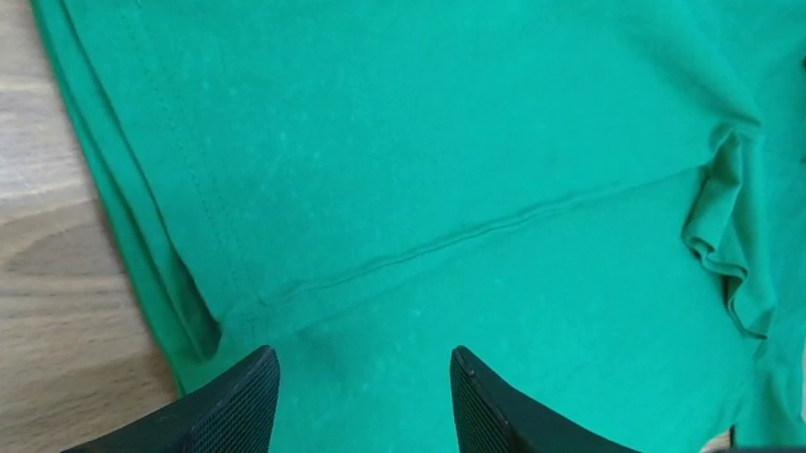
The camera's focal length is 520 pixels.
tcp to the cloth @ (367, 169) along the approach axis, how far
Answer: 9.0 cm
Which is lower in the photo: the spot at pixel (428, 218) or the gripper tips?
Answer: the gripper tips
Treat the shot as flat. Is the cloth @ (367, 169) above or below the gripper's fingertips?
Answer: above
